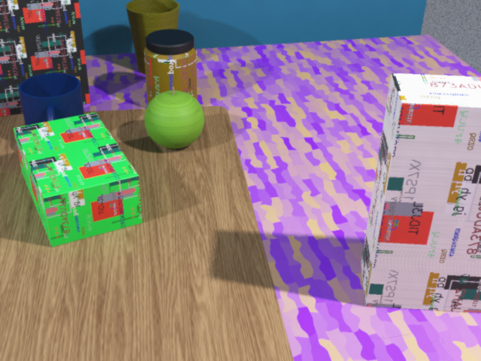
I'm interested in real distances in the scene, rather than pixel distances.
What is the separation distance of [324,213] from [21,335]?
36.5 centimetres

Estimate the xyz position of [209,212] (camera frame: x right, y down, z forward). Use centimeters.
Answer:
(-3.7, 3.8, 76.4)

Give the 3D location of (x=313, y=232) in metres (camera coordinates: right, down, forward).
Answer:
(0.083, 0.060, 0.736)

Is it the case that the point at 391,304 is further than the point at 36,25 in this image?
No

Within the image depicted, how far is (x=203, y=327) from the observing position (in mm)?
608

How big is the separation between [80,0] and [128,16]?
0.544ft

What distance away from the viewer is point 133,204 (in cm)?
72.4

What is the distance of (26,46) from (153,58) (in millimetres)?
181

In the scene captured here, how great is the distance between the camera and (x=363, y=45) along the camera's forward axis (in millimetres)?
1235

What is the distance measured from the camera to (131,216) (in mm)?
731

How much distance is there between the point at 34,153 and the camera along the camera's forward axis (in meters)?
0.741

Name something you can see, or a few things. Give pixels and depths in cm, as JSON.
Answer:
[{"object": "jar", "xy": [170, 62], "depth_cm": 92.7}]

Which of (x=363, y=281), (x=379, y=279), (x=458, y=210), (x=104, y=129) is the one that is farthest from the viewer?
(x=104, y=129)

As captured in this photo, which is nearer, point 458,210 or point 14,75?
point 458,210

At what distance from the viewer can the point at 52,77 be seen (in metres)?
0.901

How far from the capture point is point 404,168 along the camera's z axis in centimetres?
54.8

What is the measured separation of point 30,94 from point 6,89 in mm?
70

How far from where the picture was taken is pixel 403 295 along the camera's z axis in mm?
626
